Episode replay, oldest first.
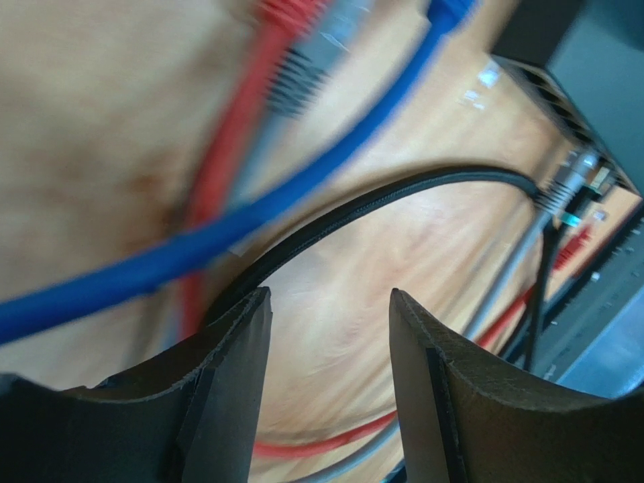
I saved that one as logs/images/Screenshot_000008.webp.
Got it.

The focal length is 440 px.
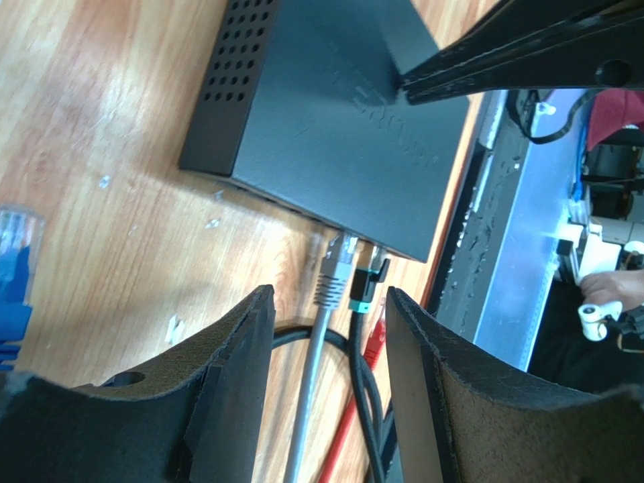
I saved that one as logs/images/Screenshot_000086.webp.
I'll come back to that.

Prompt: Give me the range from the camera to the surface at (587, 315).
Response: 87.2 cm

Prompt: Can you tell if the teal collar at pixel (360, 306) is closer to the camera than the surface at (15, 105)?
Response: nope

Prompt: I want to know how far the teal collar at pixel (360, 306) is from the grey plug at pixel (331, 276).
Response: 3.3 cm

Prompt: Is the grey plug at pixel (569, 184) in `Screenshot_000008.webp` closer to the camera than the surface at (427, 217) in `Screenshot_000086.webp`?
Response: yep

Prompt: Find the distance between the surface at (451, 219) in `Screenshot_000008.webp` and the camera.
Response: 19.4 cm

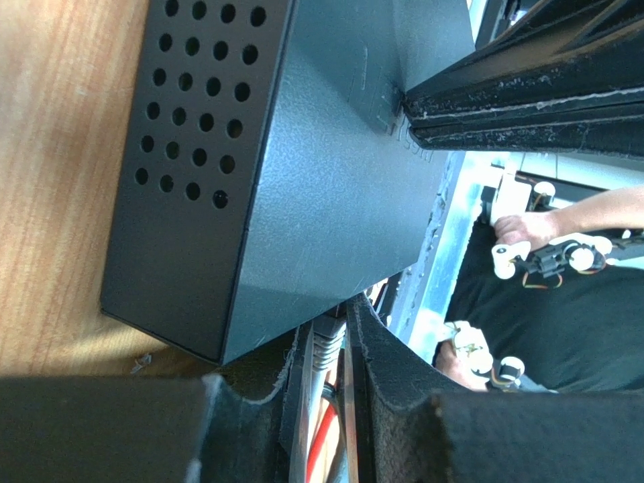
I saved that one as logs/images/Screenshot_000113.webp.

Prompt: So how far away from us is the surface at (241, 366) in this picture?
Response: 8.1 cm

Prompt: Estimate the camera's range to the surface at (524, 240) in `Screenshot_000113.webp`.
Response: 94.8 cm

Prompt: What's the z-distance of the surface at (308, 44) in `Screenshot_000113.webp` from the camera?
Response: 6.1 cm

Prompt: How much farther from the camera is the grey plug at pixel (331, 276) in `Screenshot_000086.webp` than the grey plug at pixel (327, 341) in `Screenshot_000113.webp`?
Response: 6.8 cm

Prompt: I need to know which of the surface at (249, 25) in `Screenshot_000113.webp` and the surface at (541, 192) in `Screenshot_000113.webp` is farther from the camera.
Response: the surface at (541, 192) in `Screenshot_000113.webp`

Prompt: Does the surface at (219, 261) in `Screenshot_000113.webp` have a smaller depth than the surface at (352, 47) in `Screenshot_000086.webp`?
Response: yep

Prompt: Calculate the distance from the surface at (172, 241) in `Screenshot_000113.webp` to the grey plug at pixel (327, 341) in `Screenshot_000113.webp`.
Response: 7.1 cm

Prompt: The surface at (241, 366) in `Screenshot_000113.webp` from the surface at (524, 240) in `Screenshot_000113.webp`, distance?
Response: 98.2 cm

